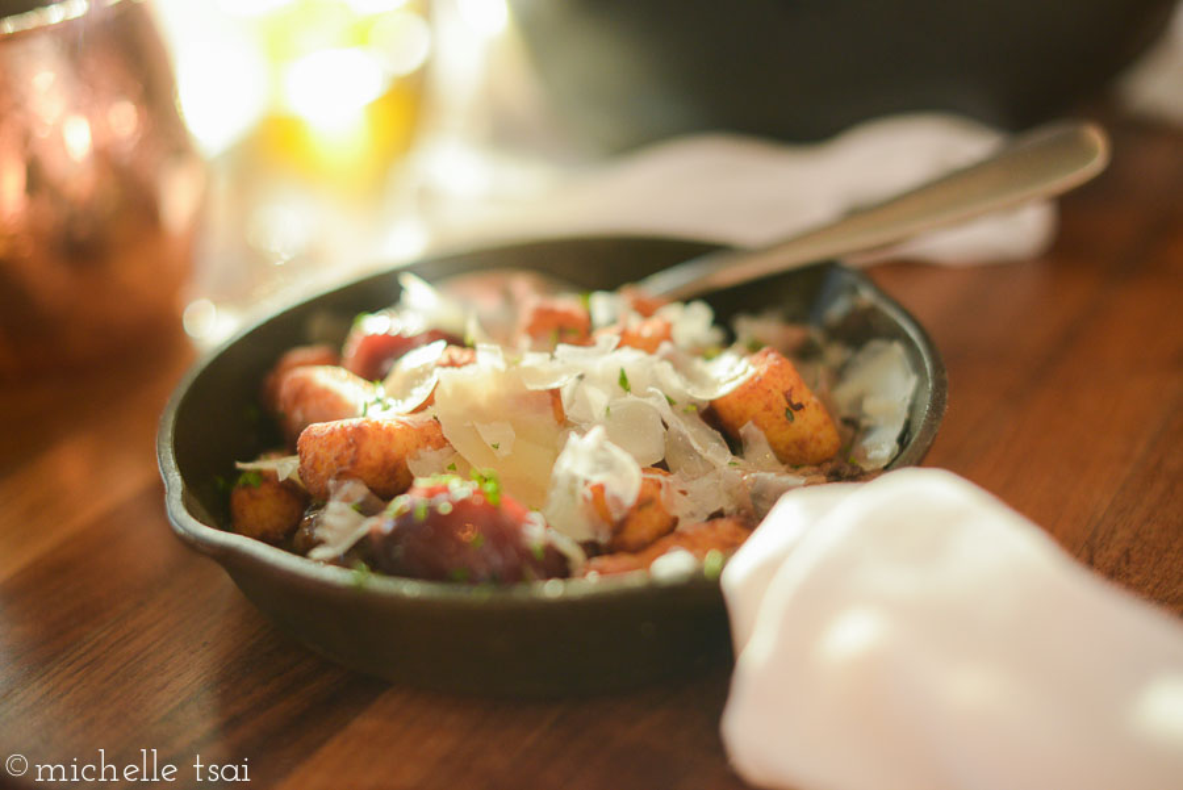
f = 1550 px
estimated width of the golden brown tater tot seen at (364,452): 1.6cm
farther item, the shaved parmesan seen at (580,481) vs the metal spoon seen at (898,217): the metal spoon
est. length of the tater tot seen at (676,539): 3.2cm
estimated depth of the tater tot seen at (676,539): 29.7cm
